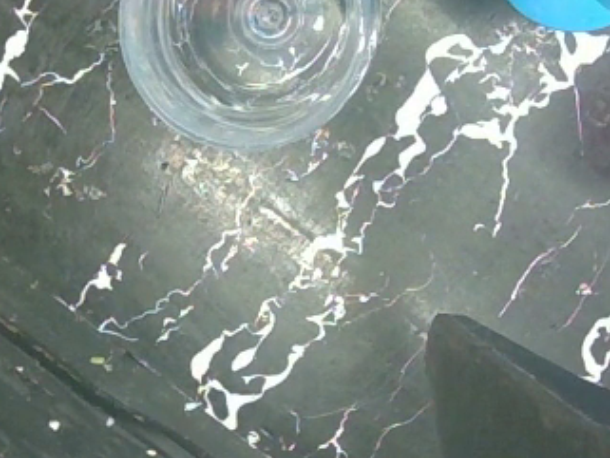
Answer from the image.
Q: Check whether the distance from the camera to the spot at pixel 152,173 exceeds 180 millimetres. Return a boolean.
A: True
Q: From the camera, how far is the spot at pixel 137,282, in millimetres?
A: 395 millimetres
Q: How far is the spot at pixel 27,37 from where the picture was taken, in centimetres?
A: 36.5 centimetres
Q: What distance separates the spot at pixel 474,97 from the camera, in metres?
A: 0.369 metres
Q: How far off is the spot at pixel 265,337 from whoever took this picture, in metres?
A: 0.401 metres
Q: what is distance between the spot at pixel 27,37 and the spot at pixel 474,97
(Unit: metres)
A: 0.202 metres
